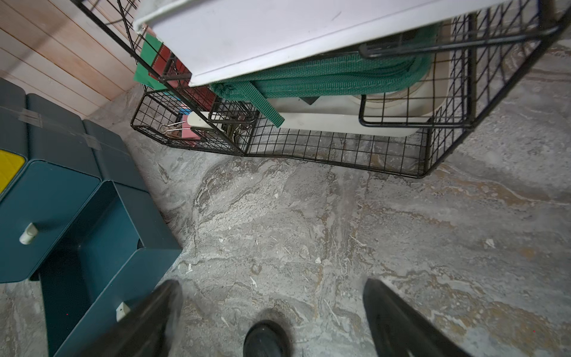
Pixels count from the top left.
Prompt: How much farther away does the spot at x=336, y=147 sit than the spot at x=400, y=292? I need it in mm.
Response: 67 millimeters

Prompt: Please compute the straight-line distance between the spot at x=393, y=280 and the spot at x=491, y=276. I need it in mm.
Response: 71 millimeters

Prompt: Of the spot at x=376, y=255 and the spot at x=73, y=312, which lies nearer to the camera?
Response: The spot at x=376, y=255

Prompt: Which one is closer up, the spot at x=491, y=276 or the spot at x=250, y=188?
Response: The spot at x=491, y=276

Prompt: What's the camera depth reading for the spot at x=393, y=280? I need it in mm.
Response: 186 millimeters

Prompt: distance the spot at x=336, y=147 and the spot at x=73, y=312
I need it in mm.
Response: 436 millimeters

